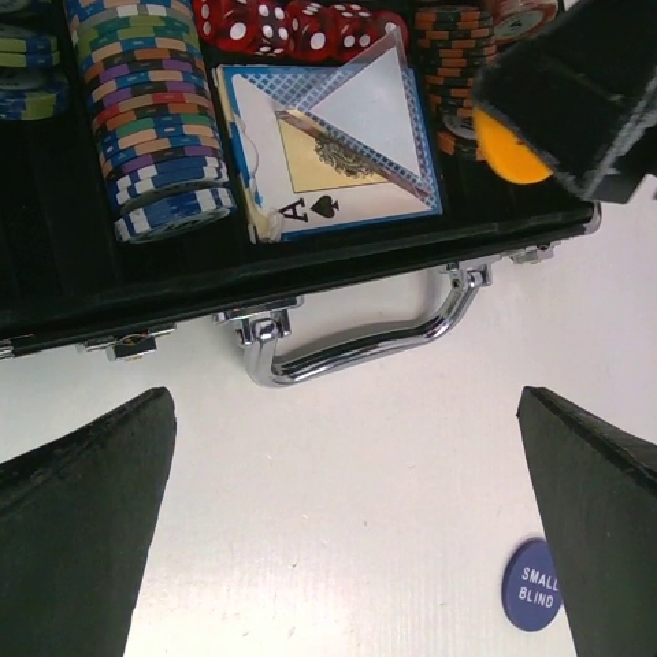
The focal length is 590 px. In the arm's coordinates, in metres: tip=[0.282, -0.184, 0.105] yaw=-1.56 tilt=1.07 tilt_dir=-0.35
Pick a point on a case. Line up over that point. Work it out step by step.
Case: pixel (29, 281)
Where the gripper would land: (214, 393)
Error right in the picture ≈ -0.068 m
Error up in the picture ≈ 0.038 m
Picture right, in the arm's axes = (cos(yaw), sin(yaw)) = (cos(-1.56), sin(-1.56)) = (0.011, -1.000)
Picture up, in the arm's axes = (-sin(yaw), cos(yaw)) = (1.000, 0.011)
Move = error right · picture right + error up · picture up = -0.068 · (0.011, -1.000) + 0.038 · (1.000, 0.011) = (0.037, 0.068) m
Goal = tip + move = (0.282, -0.184) + (0.037, 0.068) = (0.319, -0.116) m
Distance to move = √(0.037² + 0.068²) = 0.077 m
Lined up to begin with (within 0.02 m)? 0.077 ≥ 0.02, so no
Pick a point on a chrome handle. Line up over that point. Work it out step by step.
Chrome handle: pixel (263, 322)
Where the gripper would land: (214, 393)
Error right in the picture ≈ 0.008 m
Error up in the picture ≈ 0.027 m
Picture right, in the arm's axes = (cos(yaw), sin(yaw)) = (cos(-1.56), sin(-1.56)) = (0.011, -1.000)
Picture up, in the arm's axes = (-sin(yaw), cos(yaw)) = (1.000, 0.011)
Move = error right · picture right + error up · picture up = 0.008 · (0.011, -1.000) + 0.027 · (1.000, 0.011) = (0.027, -0.008) m
Goal = tip + move = (0.282, -0.184) + (0.027, -0.008) = (0.309, -0.192) m
Distance to move = √(0.027² + (-0.008)²) = 0.028 m
Lined up to begin with (within 0.02 m)? 0.028 ≥ 0.02, so no
